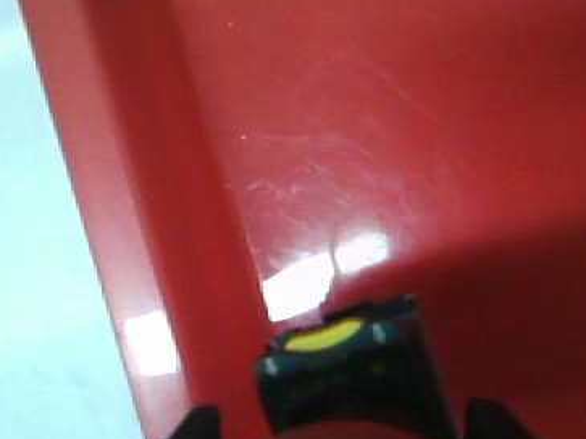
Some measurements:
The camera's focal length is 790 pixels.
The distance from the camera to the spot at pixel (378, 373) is 11.8 cm.
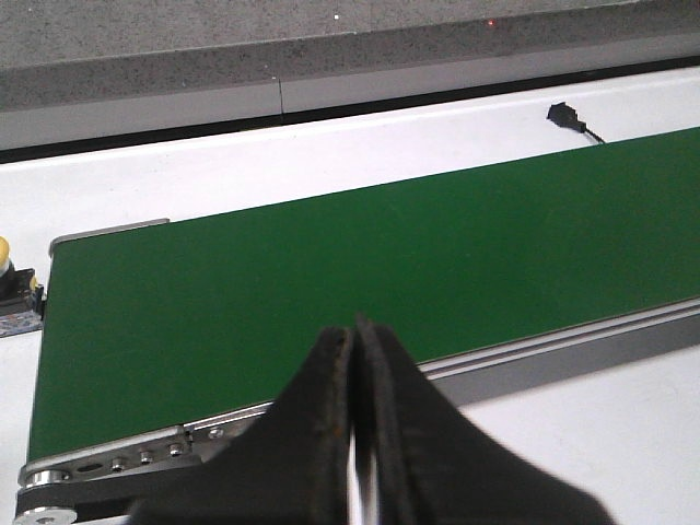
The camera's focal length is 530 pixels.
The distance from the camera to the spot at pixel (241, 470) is 6.3 cm.
